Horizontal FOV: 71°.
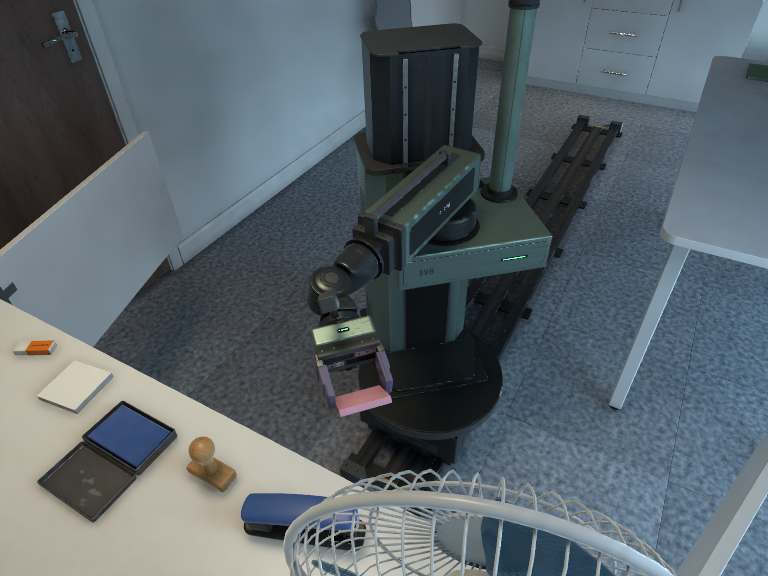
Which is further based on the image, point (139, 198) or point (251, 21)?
point (251, 21)

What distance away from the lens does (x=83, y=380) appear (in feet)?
2.73

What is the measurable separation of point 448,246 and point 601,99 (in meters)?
3.16

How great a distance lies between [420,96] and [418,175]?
0.25m

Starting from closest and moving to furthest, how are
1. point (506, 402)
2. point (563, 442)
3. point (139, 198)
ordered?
1. point (139, 198)
2. point (563, 442)
3. point (506, 402)

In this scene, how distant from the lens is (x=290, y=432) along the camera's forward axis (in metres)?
1.76

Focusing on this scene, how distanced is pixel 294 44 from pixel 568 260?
5.542 feet

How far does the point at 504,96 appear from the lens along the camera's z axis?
1143 millimetres

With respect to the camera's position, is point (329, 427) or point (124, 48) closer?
point (329, 427)

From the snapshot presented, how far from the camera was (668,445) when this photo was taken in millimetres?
1690

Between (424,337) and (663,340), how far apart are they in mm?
997

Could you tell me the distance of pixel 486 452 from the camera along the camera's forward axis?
1687 mm

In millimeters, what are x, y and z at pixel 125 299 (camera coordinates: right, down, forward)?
(-727, 32, 1516)

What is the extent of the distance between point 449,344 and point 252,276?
1.06 metres

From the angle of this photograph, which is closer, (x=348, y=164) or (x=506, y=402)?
(x=506, y=402)

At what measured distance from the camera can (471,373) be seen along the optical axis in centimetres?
159.9

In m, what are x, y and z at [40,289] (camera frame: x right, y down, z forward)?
(-0.774, 0.003, 1.214)

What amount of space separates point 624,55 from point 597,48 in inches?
7.02

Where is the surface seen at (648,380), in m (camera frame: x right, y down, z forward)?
(0.925, 0.324, 1.884)

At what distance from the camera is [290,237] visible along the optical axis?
258.6cm

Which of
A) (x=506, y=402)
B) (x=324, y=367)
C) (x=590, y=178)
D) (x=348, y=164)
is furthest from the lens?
(x=348, y=164)

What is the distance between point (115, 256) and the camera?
4.769 feet

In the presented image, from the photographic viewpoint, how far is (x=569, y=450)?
1685mm
